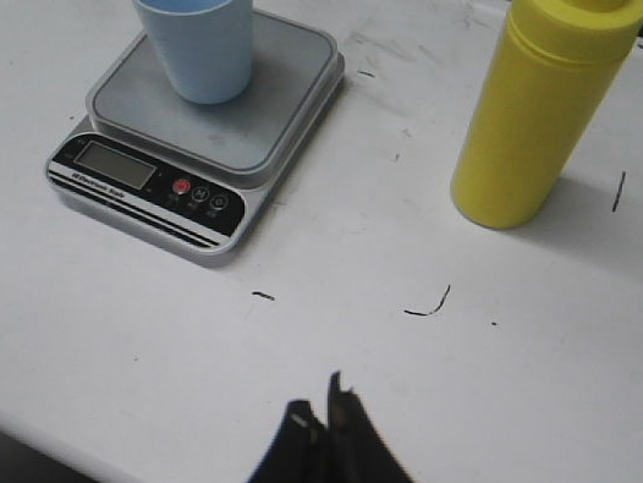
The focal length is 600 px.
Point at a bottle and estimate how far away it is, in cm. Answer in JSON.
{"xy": [560, 51], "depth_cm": 27.7}
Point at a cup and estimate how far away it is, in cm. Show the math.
Pixel: (199, 37)
Opposite edges: (155, 51), (251, 51)
Apparent span = 251 - 155 = 96 px
Physical span ≈ 6.0 cm
Distance from the camera = focal length × physical span / apparent span = 600 × 6.0 / 96 = 37.5 cm
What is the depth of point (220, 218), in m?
0.392
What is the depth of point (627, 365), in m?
0.370
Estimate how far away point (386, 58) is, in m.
0.494
